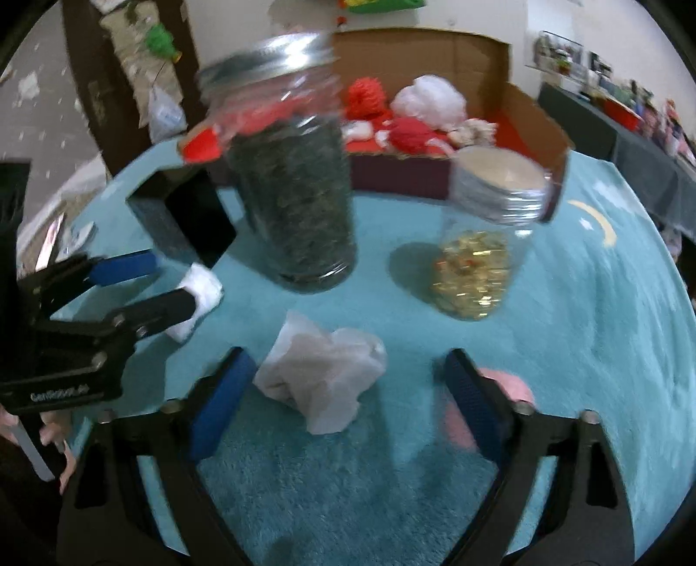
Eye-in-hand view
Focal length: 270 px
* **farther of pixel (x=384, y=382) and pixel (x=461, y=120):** Pixel (x=461, y=120)
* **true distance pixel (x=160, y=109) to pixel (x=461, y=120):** 136 cm
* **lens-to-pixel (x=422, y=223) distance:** 18 cm
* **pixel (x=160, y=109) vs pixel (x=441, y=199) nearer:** Pixel (x=441, y=199)
